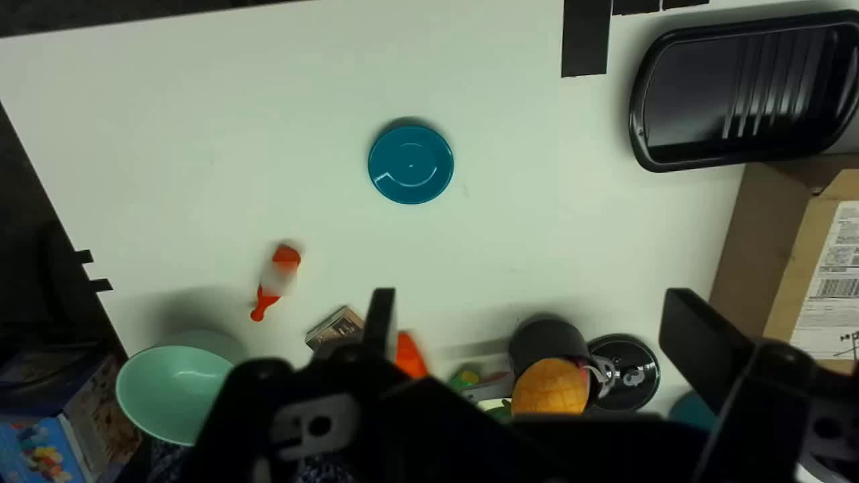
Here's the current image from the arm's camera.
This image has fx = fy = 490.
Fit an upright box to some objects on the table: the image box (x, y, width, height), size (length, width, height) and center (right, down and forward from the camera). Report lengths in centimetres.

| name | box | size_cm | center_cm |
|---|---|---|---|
| orange plastic object | [250, 245, 51, 76] | [11.4, 3.4, 2.0] | [-20.2, 5.4, 64.0] |

